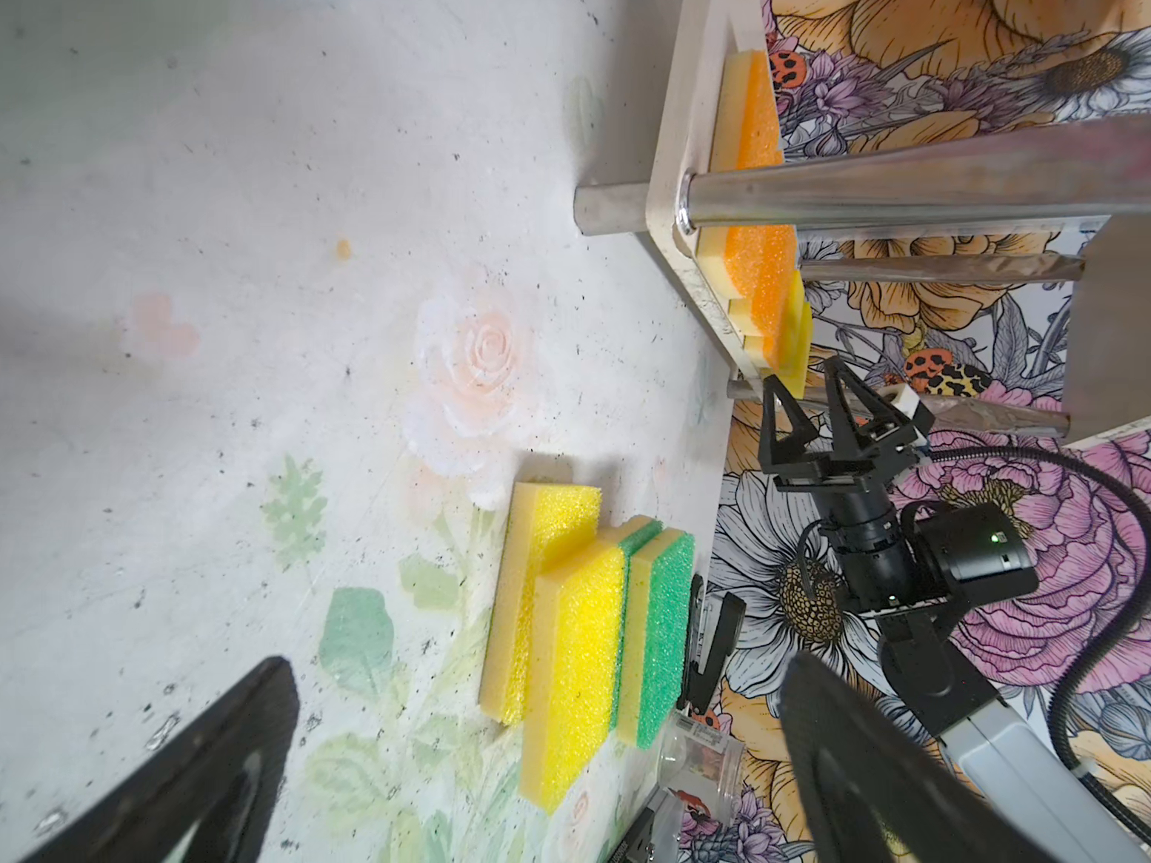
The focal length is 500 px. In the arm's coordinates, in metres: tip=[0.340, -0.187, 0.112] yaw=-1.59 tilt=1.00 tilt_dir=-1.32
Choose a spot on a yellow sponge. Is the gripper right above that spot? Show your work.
Yellow sponge: pixel (552, 522)
Where the gripper would land: (255, 531)
Offset right in the picture ≈ 0.139 m
Offset up in the picture ≈ -0.048 m
Picture right, in the arm's axes = (cos(yaw), sin(yaw)) = (cos(-1.59), sin(-1.59)) = (-0.019, -1.000)
Picture up, in the arm's axes = (-sin(yaw), cos(yaw)) = (1.000, -0.019)
Move = offset right · picture right + offset up · picture up = 0.139 · (-0.019, -1.000) + (-0.048) · (1.000, -0.019) = (-0.051, -0.138) m
New position = tip + move = (0.340, -0.187) + (-0.051, -0.138) = (0.289, -0.325) m
Distance to move = √((-0.051)² + (-0.138)²) = 0.147 m
Lined up (within 0.02 m)? 0.147 ≥ 0.02, so no
